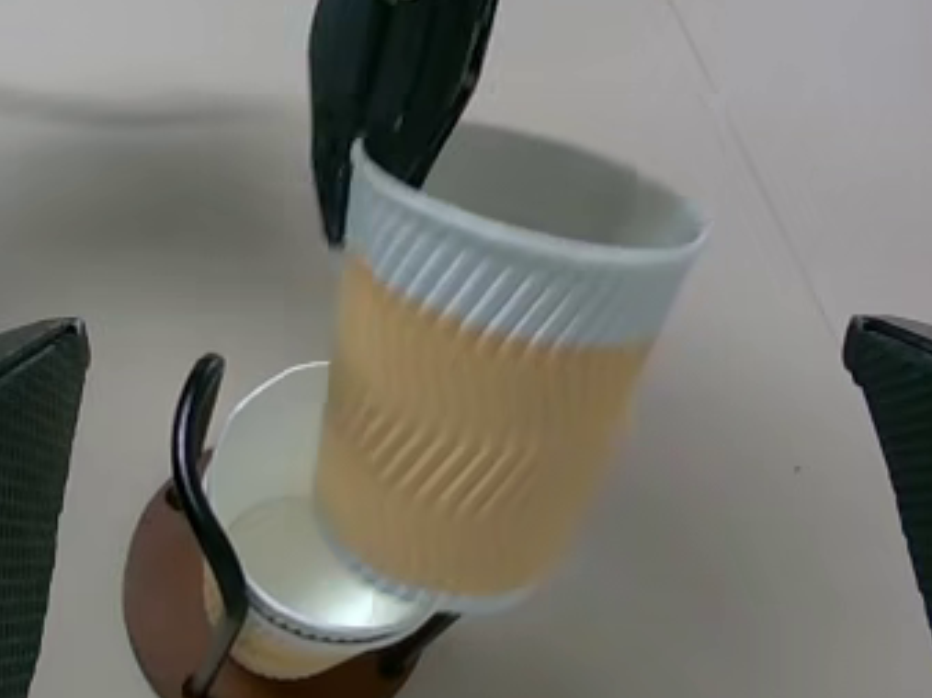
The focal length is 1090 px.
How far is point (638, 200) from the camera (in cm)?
24.7
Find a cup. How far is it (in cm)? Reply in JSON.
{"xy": [511, 288], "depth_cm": 18.7}
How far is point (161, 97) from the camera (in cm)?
47.2
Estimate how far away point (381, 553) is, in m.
0.23
